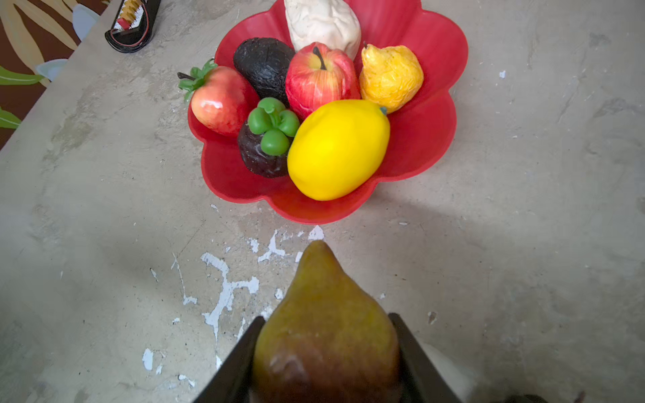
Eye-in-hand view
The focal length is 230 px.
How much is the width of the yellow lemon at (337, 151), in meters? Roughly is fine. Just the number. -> 0.08
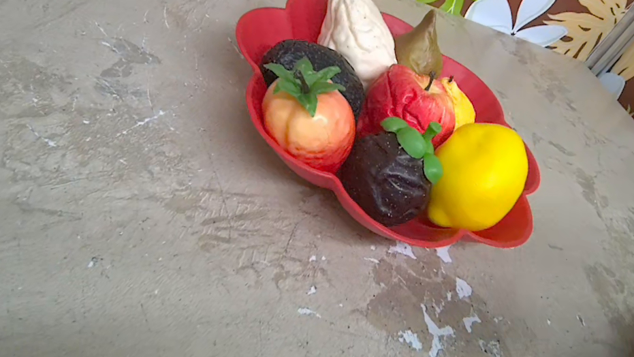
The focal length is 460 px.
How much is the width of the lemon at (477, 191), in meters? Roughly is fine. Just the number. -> 0.06
